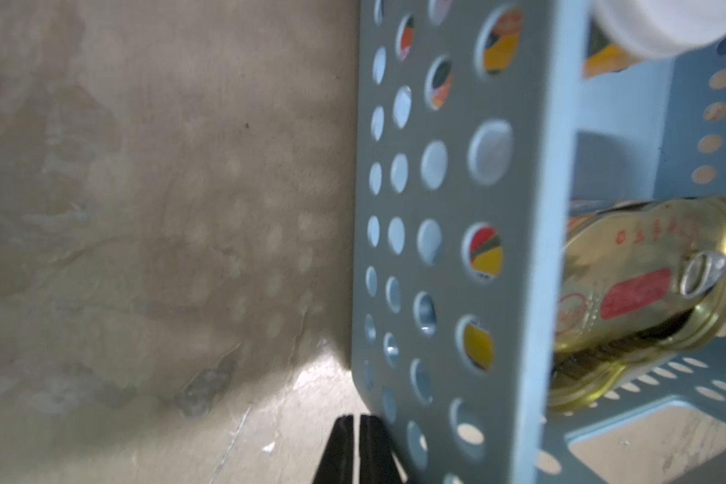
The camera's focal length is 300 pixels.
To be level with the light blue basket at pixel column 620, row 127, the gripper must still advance 112 mm.
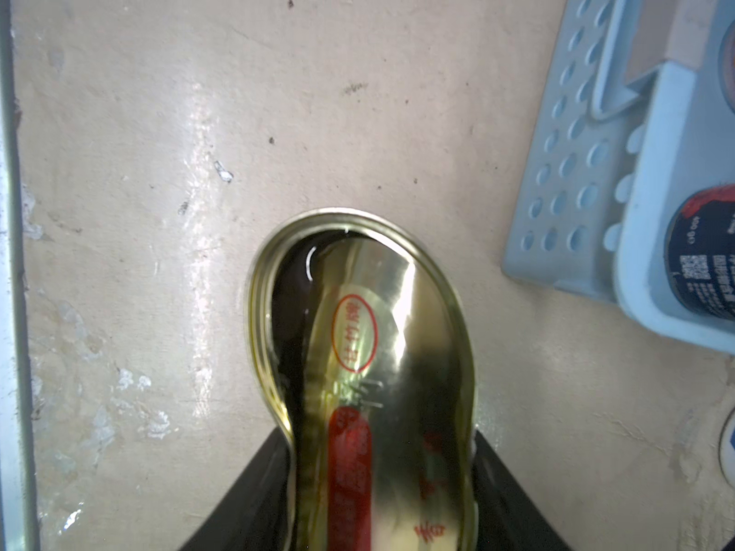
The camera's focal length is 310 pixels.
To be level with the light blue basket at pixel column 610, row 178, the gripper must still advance 62 mm.
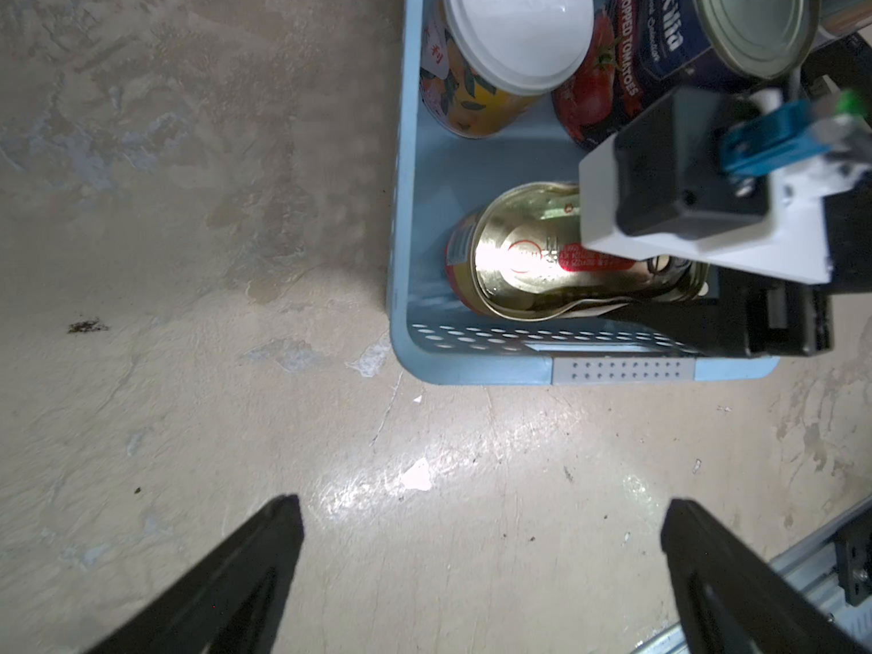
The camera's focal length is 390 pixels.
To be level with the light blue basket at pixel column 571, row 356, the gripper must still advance 70 mm.
